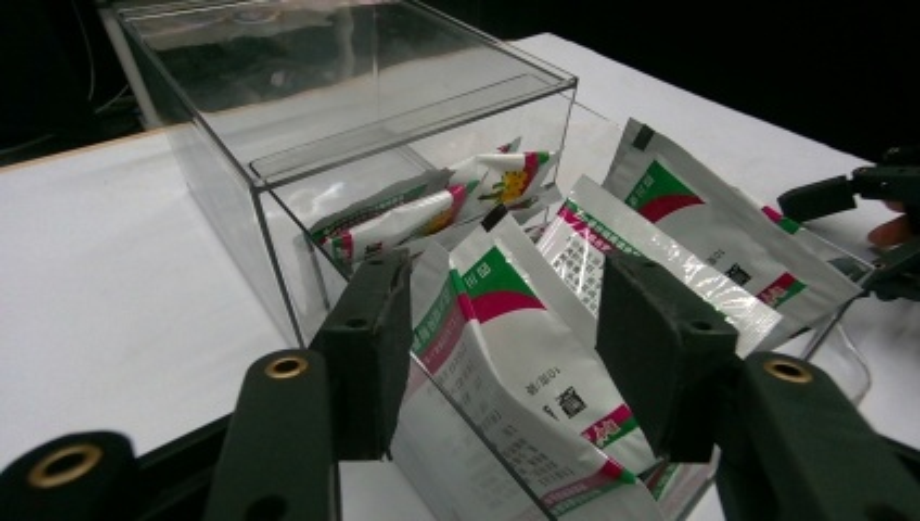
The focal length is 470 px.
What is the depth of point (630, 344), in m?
0.09
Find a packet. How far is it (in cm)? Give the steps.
Pixel: (660, 179)
Opposite edges: (618, 148), (831, 314)
Apparent size = sqrt((831 - 618)^2 + (314 - 148)^2) = 270 px
Physical size: about 9.0 cm
Distance = focal length * physical size / apparent size = 470 * 9.0 / 270 = 15.7 cm
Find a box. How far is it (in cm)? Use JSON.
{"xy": [324, 98], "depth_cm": 34.4}
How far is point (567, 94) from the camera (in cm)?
21.9
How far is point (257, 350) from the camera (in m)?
0.23
